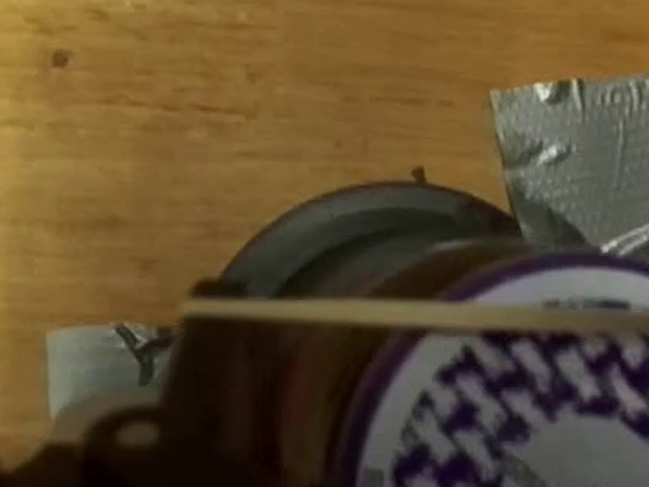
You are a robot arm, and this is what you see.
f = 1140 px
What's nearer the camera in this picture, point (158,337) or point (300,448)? point (300,448)
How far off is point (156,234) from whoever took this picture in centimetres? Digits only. 27.4
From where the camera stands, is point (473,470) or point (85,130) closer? point (473,470)
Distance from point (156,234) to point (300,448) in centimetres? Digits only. 11.8
